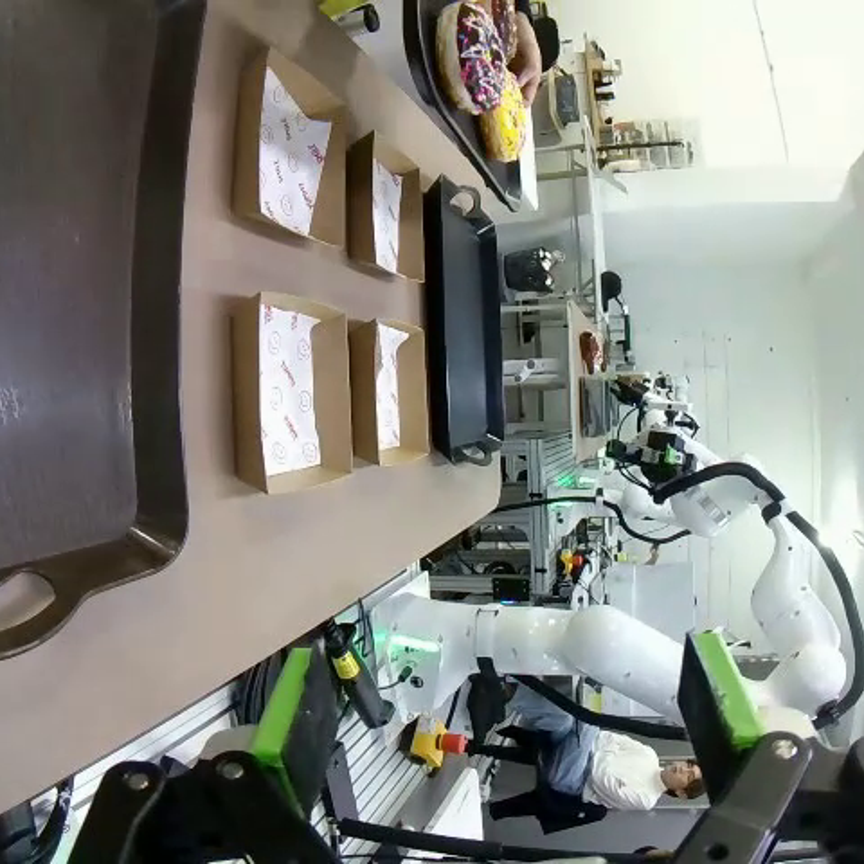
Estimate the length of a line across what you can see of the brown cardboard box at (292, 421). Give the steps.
Real size ≈ 15.9 cm
Opposite edges: (288, 295), (295, 491)
Size in the image = √((295 - 288)² + (491 - 295)²) = 196 px
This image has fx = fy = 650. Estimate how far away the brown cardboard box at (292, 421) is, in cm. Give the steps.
Distance = focal length × real size / size in the image = 650 × 15.9 / 196 = 52.7 cm
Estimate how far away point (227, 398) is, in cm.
43.5
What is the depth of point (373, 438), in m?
0.630
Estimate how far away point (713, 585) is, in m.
4.201
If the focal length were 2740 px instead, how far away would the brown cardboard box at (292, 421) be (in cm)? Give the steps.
Distance = focal length × real size / size in the image = 2740 × 15.9 / 196 = 222.3 cm
